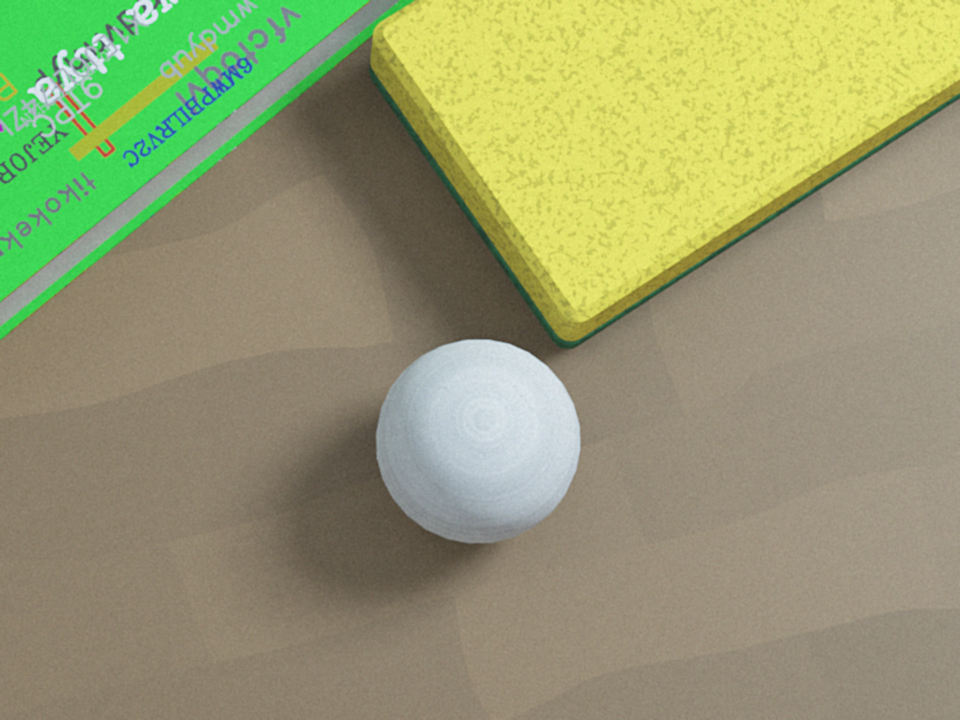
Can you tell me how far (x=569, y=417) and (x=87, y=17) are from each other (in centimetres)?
12.5

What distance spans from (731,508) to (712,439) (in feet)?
0.048

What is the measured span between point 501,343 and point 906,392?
89 mm

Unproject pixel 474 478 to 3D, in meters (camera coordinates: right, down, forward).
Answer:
(-0.001, 0.022, 0.657)

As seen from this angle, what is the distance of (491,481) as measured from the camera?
65.7 centimetres

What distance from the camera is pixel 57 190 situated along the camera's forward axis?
676 millimetres

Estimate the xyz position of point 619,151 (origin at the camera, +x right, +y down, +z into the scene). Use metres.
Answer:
(0.028, -0.041, 0.686)

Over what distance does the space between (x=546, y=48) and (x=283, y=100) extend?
0.189ft

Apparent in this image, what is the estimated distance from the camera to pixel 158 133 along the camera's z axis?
2.231 feet

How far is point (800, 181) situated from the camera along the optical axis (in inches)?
27.12

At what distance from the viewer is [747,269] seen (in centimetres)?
70.8

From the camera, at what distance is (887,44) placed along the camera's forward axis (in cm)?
69.5

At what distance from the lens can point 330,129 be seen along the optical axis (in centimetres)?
70.9

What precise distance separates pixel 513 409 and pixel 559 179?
0.053 meters

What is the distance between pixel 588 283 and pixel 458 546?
0.195 feet

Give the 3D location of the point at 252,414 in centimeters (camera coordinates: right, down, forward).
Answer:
(-4.6, 1.1, 69.4)

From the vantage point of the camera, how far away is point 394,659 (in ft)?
2.246

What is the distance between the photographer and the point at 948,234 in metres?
0.713
